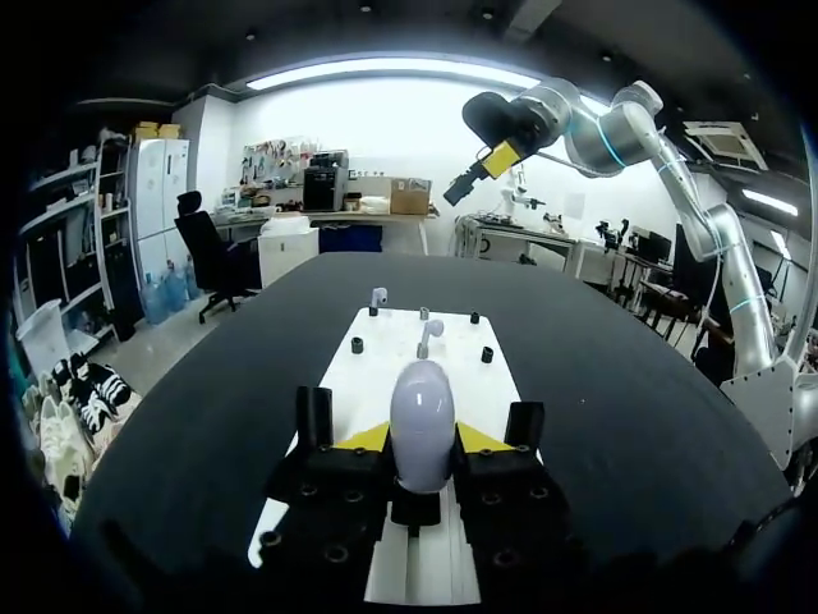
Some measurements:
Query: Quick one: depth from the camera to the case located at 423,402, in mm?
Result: 94 millimetres.
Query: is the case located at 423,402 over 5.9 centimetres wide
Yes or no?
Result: No.
